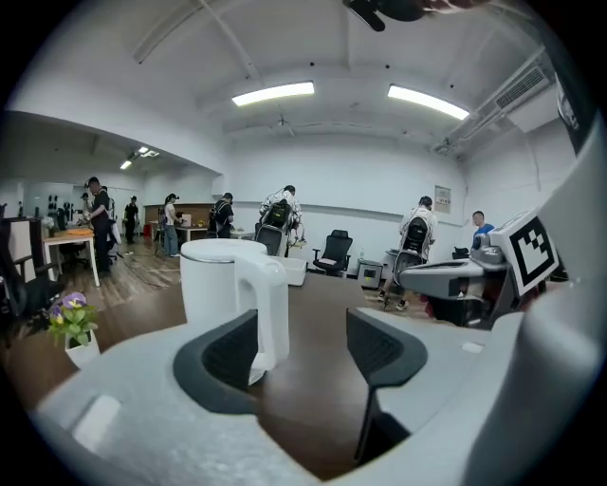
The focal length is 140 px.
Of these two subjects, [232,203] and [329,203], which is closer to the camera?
[329,203]

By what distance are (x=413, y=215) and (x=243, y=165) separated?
11.500 ft

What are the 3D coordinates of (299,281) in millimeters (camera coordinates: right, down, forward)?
(-21, 188, 669)

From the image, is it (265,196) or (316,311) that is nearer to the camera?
(316,311)

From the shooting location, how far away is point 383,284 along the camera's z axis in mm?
2530

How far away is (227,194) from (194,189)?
6.107ft

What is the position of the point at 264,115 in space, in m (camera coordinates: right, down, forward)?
(-0.804, -2.590, 2.292)

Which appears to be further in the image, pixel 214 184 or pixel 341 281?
pixel 214 184

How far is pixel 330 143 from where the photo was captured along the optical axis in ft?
8.448

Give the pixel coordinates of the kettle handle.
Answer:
[267,312]

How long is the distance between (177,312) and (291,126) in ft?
10.716

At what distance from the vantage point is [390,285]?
198.0cm

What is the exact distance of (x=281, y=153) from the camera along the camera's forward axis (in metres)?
2.797

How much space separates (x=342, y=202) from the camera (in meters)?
2.704

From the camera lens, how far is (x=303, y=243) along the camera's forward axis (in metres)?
2.482

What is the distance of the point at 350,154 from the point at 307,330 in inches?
121.95

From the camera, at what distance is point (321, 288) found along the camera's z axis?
67.3 centimetres

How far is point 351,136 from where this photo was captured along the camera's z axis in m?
2.465
